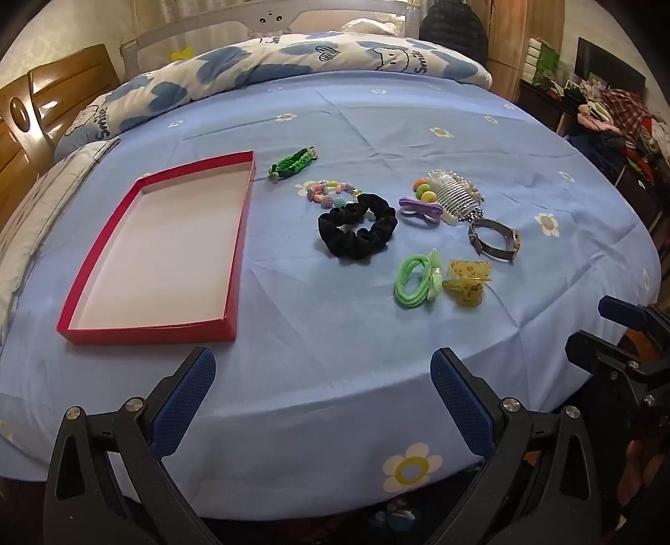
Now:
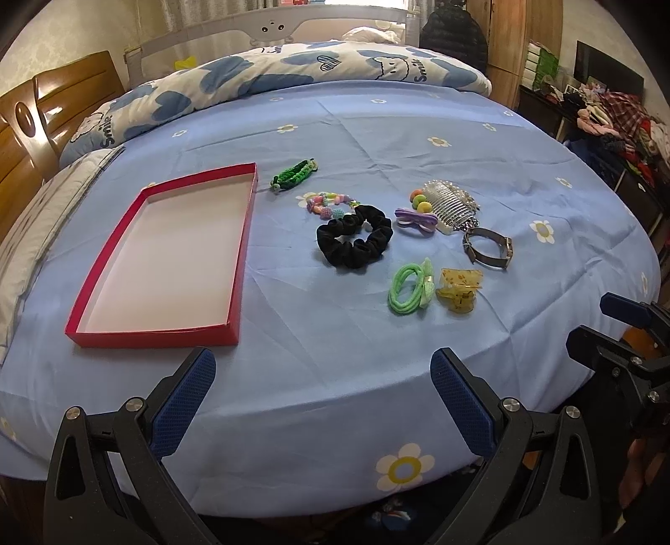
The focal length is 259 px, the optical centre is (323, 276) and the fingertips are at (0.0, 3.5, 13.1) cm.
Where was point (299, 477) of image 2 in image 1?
[302, 480]
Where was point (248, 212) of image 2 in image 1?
[246, 201]
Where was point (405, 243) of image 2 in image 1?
[410, 233]
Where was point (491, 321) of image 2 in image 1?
[500, 315]
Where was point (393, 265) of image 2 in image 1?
[398, 256]
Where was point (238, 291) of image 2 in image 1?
[235, 283]
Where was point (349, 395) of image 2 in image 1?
[354, 394]
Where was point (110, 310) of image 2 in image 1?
[103, 305]
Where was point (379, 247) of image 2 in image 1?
[384, 237]
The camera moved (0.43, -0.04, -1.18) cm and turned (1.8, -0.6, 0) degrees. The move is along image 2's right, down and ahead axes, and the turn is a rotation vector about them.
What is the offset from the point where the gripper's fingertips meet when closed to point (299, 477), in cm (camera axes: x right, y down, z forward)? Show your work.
Same point in image 1: (302, 480)
Lens distortion: too large to triangulate
Estimated depth ~ 13.9 cm
Right of the camera ~ -1.7 cm
Down from the camera ~ 13.9 cm
From the fingertips = (right, down, depth) - fingertips = (-1.7, 13.9, 13.9) - (0.0, 3.5, 13.1) = (-1.7, 10.4, 0.8) cm
Would closing now pinch that exact spot? no
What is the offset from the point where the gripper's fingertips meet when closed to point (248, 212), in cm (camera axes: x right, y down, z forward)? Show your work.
Same point in image 1: (246, 201)
Lens distortion: small
Without the rotation = (246, 201) rotated by (-1.8, 0.6, 0) degrees = (250, 210)
Parallax in x = 250 - 248 = 2 px, too small to triangulate
Estimated depth ~ 28.3 cm
Right of the camera ~ -8.6 cm
Down from the camera ~ -7.4 cm
From the fingertips = (right, down, depth) - fingertips = (-8.6, -7.4, 28.3) - (0.0, 3.5, 13.1) = (-8.6, -10.9, 15.2) cm
Would closing now pinch that exact spot? no
